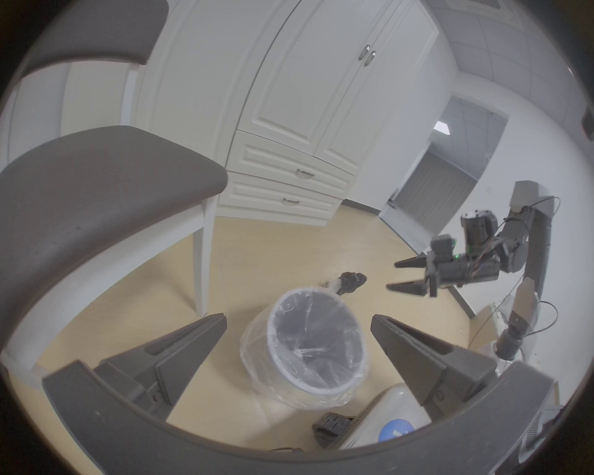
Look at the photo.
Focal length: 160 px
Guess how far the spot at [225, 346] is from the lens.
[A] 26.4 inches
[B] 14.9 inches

[B] 14.9 inches

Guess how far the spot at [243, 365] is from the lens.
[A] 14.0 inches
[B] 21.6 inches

[A] 14.0 inches

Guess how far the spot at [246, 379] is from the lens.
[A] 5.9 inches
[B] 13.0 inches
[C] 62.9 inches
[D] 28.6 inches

[B] 13.0 inches

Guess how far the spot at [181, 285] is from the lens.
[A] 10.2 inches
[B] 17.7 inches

[B] 17.7 inches

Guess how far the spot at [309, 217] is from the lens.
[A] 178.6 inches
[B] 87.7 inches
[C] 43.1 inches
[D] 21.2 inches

[C] 43.1 inches

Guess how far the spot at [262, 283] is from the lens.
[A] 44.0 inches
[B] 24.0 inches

[B] 24.0 inches

